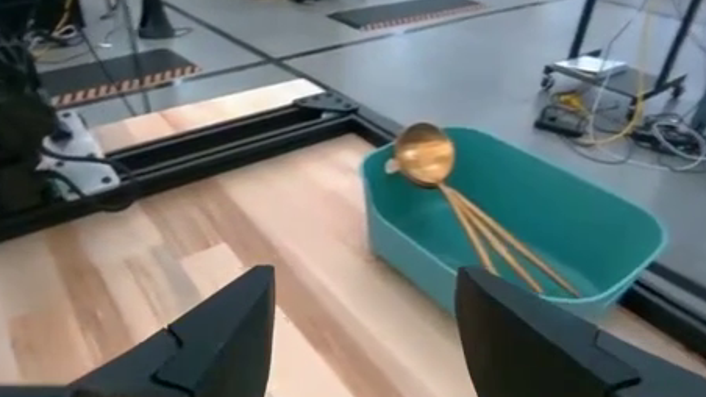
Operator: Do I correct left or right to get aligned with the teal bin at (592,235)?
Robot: right
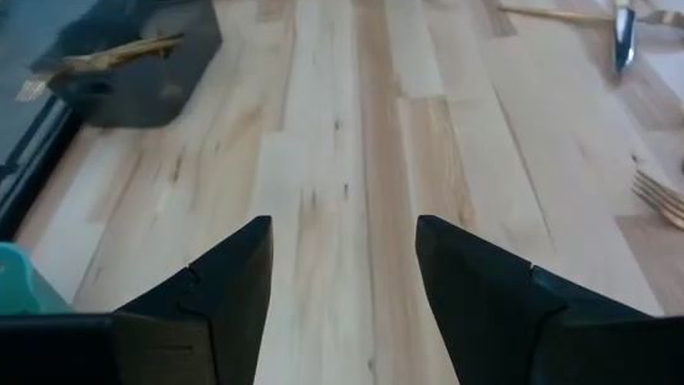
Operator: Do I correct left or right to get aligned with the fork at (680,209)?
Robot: right
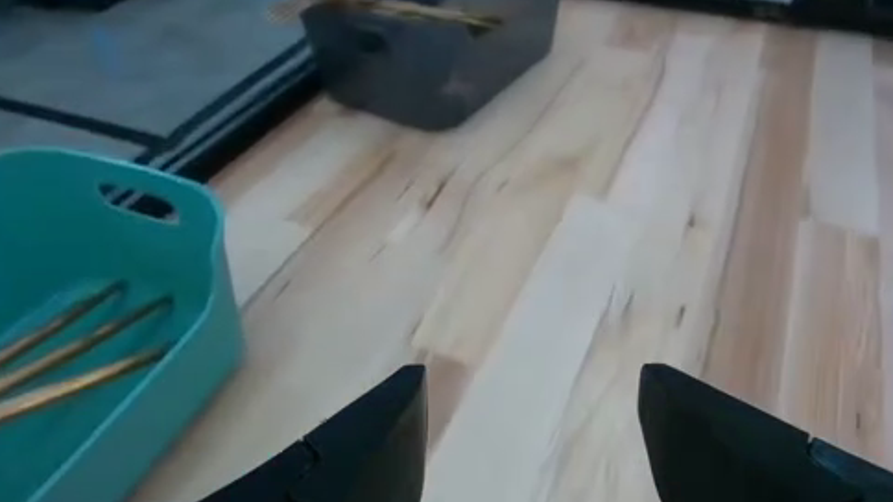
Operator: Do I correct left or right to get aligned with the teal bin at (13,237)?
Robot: left
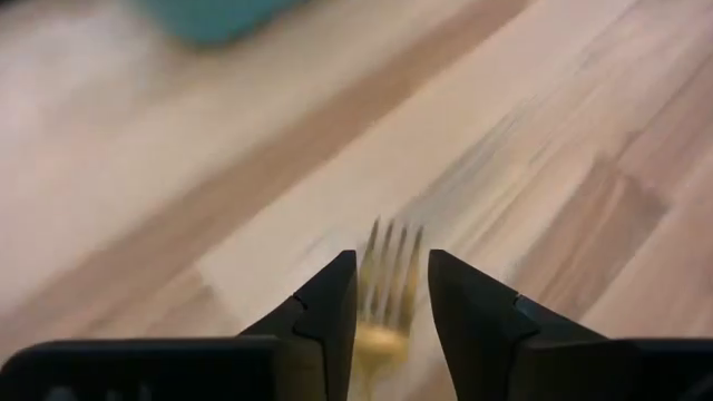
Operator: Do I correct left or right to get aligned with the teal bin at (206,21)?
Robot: left
